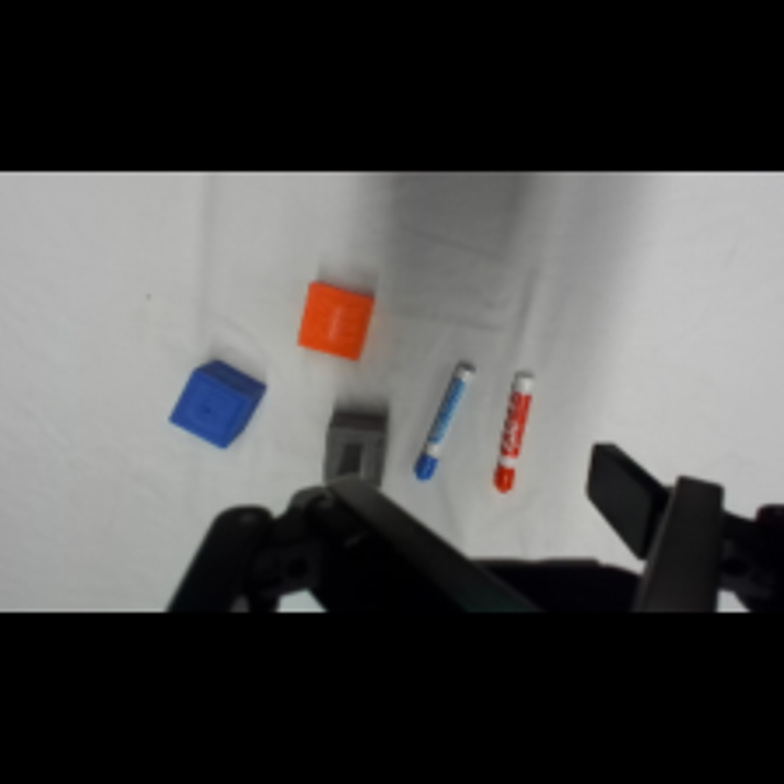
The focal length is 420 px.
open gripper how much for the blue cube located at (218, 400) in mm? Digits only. 59
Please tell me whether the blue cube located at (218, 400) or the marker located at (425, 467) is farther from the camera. marker
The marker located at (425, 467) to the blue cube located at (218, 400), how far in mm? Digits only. 208
